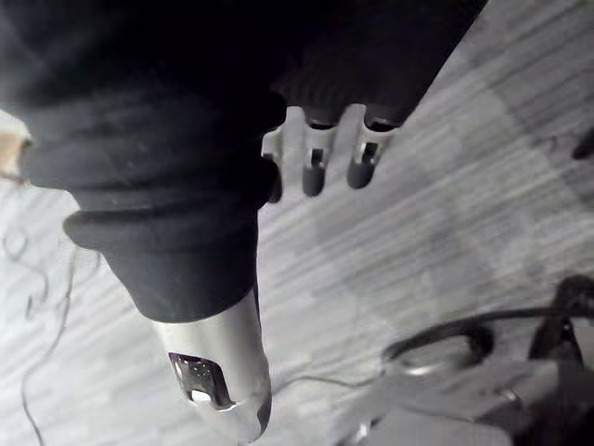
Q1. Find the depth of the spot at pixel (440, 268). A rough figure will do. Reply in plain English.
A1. The depth is 52 centimetres.

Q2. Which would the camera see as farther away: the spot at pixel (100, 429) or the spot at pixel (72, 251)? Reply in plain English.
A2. The spot at pixel (72, 251) sits farther back.

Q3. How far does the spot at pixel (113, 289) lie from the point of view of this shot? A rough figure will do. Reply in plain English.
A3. The depth is 89 centimetres.

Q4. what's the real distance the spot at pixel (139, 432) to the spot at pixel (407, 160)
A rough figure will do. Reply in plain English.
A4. Roughly 97 centimetres in a straight line.

